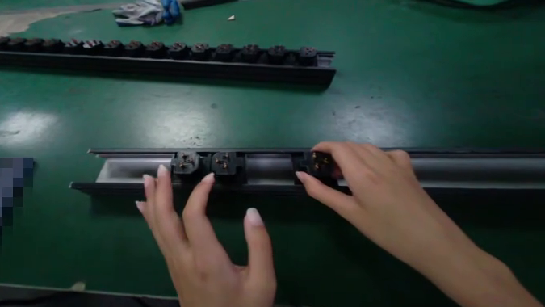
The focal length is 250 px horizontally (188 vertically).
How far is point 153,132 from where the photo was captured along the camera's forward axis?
0.341 metres

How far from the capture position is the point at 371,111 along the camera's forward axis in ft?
1.296

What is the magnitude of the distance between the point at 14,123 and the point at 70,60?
6.96 inches

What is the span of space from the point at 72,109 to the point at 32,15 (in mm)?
607

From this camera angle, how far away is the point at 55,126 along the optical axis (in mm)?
333

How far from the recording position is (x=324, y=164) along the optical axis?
0.265 metres

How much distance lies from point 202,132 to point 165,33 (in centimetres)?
37.7

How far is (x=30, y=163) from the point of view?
0.967 ft

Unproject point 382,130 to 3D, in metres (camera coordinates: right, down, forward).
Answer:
(0.143, -0.045, 0.374)

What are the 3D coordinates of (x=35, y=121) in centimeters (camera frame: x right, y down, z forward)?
(-37.9, -6.2, 33.4)

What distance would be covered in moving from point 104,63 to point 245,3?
1.462ft

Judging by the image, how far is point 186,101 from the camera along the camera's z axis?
37.9 centimetres

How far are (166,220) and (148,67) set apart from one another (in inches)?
13.44

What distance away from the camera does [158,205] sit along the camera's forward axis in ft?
0.671

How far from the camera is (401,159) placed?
258mm

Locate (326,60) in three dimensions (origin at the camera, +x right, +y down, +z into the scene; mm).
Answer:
(90, -207, 419)

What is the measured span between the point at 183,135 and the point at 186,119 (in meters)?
0.039

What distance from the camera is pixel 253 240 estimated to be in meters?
0.210
